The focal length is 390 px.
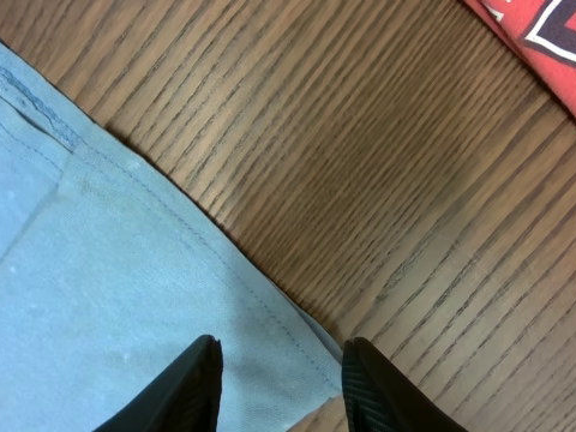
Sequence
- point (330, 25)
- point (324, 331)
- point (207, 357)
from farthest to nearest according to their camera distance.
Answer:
1. point (324, 331)
2. point (330, 25)
3. point (207, 357)

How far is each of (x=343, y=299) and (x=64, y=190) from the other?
0.133 meters

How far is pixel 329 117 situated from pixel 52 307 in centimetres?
15.4

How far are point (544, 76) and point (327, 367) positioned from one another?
15.2cm

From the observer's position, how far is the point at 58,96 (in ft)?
0.528

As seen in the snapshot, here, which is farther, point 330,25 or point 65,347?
point 65,347

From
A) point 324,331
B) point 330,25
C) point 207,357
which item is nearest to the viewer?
point 207,357

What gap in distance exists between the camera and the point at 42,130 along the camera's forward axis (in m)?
0.164

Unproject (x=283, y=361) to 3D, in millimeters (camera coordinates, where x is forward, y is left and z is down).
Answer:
(181, 2, 68)

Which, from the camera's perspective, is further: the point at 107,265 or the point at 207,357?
the point at 107,265

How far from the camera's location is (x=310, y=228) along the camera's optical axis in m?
0.171

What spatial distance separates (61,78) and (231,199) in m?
0.087

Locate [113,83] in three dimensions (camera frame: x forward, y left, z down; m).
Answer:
(0.160, 0.073, -0.055)

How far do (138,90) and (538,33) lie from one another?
156mm

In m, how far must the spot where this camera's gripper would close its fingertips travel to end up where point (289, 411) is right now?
0.111

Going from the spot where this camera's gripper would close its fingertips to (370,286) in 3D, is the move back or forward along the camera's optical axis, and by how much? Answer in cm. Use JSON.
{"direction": "forward", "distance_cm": 8.1}

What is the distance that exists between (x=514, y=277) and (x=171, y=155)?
0.161m

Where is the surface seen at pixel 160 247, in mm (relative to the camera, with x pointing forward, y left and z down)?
(173, 57, 14)

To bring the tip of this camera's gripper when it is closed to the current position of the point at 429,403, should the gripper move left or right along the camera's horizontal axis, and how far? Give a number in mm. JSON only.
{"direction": "right", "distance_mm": 25}

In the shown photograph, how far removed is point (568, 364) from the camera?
182mm

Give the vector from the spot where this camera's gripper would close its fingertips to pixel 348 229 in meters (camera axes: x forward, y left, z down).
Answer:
(0.076, -0.028, -0.028)

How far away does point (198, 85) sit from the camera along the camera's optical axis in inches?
6.30

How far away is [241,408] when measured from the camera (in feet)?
0.617

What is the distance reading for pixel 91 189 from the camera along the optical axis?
0.168 m

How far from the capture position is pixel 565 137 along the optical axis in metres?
0.163

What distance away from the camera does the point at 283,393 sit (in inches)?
7.29

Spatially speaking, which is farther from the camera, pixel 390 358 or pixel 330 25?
pixel 390 358
